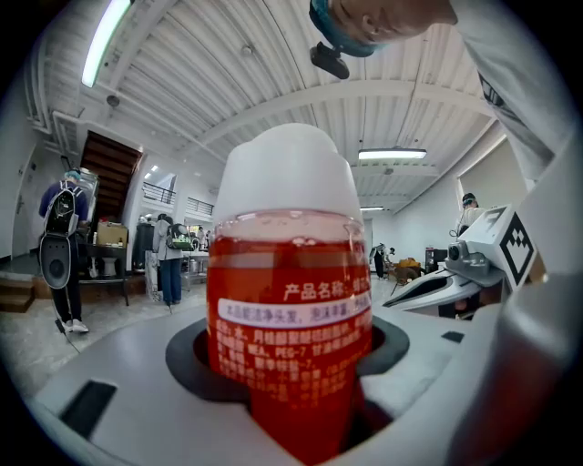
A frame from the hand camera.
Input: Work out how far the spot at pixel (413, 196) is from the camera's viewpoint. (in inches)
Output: approx. 142.2 in
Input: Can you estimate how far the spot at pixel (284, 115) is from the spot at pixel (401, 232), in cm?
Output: approx. 536.0 cm
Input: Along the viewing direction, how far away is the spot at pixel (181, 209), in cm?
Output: approx. 255.3 cm
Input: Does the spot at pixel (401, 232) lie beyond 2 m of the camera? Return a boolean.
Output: true
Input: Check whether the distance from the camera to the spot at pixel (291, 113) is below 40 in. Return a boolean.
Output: false
